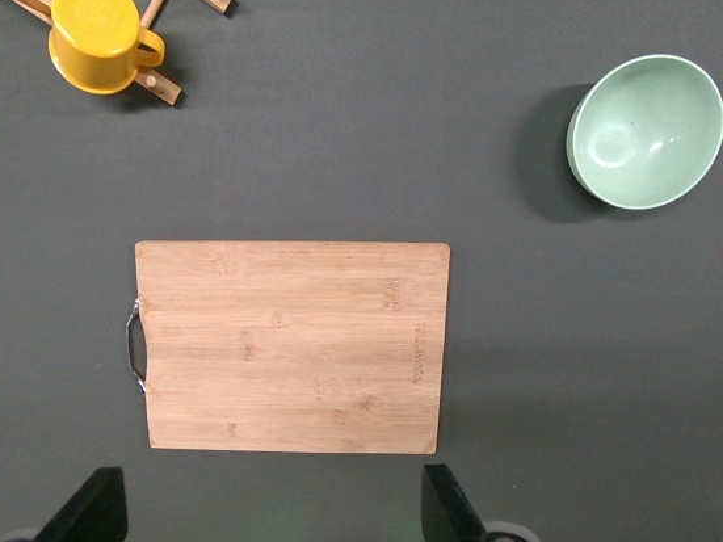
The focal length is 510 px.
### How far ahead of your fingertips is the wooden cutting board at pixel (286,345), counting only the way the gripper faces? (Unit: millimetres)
394

